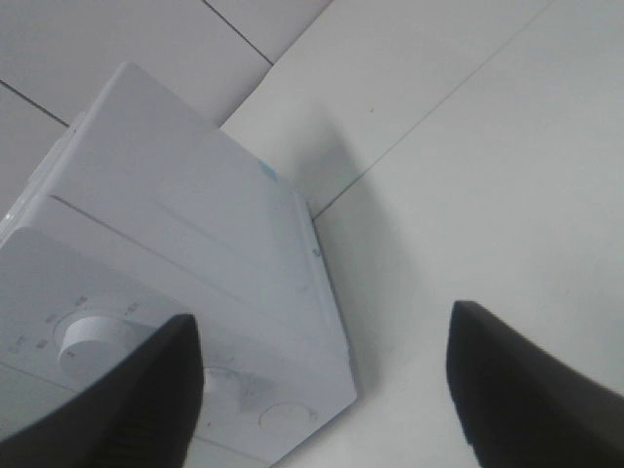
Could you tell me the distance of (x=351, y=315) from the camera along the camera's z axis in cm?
41.0

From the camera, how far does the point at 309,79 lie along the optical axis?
787mm

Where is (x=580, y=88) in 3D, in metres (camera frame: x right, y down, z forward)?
(0.214, -0.103, 0.393)

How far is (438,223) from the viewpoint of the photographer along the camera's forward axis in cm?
41.0

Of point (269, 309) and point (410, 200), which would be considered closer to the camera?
point (269, 309)

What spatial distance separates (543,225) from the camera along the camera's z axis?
13.27 inches

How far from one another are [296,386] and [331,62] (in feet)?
1.895

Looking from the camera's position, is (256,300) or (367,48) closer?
(256,300)

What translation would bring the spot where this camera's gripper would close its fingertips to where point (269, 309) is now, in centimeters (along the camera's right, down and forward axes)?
(-2.9, 3.0, 20.2)

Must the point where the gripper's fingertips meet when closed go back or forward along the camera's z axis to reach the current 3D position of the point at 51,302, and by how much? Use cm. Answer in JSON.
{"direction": "forward", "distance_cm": 12.6}

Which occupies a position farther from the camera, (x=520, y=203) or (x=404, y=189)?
(x=404, y=189)

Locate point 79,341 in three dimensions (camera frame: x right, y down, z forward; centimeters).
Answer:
(-11.8, 6.3, 24.9)

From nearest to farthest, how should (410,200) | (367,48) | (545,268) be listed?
1. (545,268)
2. (410,200)
3. (367,48)

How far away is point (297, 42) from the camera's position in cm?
94.6

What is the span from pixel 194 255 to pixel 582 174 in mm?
269

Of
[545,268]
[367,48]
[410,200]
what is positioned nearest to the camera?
[545,268]

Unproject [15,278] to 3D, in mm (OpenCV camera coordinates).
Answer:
(-142, 29, 236)

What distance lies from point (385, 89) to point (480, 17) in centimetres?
12.6

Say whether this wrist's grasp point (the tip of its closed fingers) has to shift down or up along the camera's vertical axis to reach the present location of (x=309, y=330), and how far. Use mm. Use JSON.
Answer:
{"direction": "down", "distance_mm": 49}

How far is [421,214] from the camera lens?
1.414ft

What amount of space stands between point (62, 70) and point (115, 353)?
2.817 ft

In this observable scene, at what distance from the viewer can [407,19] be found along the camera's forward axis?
68.2 cm

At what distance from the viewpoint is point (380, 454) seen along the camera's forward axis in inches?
12.25

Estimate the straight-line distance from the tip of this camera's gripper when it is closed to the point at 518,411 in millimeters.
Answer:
49

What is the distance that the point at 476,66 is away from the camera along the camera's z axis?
1.623ft

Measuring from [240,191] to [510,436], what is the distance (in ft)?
1.074

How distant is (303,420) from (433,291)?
13.2cm
